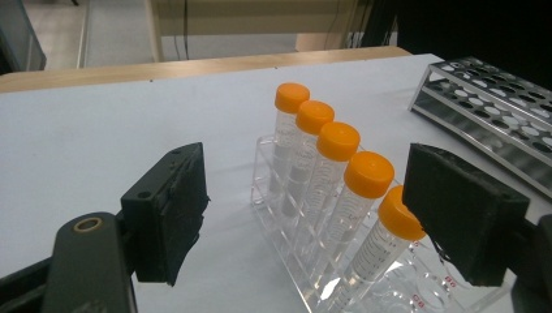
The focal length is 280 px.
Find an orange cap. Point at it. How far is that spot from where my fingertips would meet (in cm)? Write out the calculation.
Where the fingertips would meet: at (300, 161), depth ≈ 11.2 cm
Orange cap: at (369, 175), depth ≈ 12.2 cm
Forward = object depth - fingertip depth = 12.2 - 11.2 = 1.0 cm
Right of the fingertips ≈ 3.0 cm
Down from the fingertips ≈ 0.6 cm
Distance = √(forward² + right² + down²) = √(1.0² + 3.0² + 0.6²) = 3.2 cm
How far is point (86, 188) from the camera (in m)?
0.244
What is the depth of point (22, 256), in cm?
19.5
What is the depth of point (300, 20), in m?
1.640
